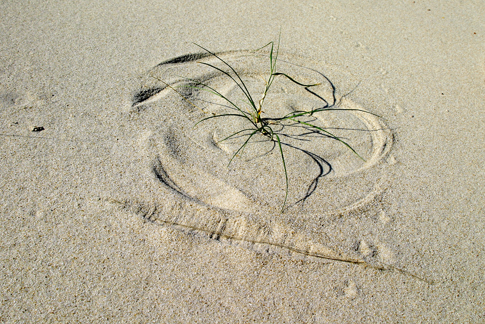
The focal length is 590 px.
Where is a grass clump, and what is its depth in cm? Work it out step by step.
Pixel: (258, 105)
Edges: (155, 78), (362, 158)
Size in pixels = √((362 − 155)² + (158 − 78)²) = 222 px
Physical size ≈ 40.0 cm
Depth = focal length × physical size ÷ size in pixels = 590 × 40.0 ÷ 222 = 106.3 cm
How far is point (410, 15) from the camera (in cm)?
141.8
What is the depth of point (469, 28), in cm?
137.5
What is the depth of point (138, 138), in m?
1.00
